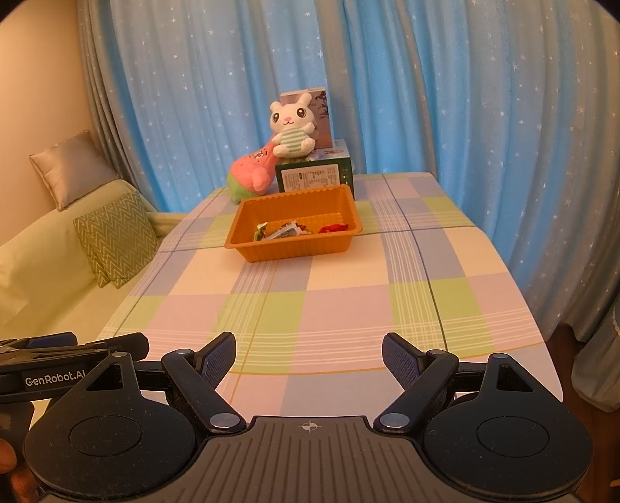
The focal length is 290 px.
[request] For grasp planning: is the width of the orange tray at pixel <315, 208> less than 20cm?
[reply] No
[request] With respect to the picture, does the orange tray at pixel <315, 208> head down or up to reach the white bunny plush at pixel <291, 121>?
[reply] Up
